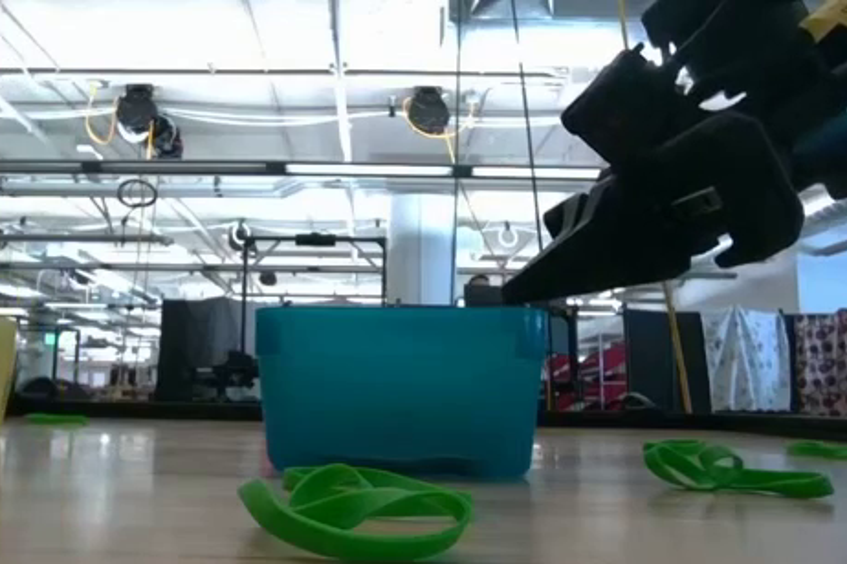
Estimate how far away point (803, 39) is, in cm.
30.3
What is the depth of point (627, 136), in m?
0.318
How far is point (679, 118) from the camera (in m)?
0.299
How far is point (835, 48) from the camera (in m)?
0.319
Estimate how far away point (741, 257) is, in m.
0.248
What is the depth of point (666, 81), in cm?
28.6
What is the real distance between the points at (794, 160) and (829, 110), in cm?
3.1
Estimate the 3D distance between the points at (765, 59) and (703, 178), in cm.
9.4
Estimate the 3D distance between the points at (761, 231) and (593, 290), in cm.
8.7
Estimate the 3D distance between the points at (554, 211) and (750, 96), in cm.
13.5
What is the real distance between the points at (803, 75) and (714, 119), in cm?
13.9
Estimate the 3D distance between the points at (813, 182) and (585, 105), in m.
0.126
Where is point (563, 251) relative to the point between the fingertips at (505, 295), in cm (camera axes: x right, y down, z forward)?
2.7, -2.2, -1.3
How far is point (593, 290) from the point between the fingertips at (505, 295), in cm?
4.5
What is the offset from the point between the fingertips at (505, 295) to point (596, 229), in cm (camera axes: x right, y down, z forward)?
4.3, -3.3, -1.8
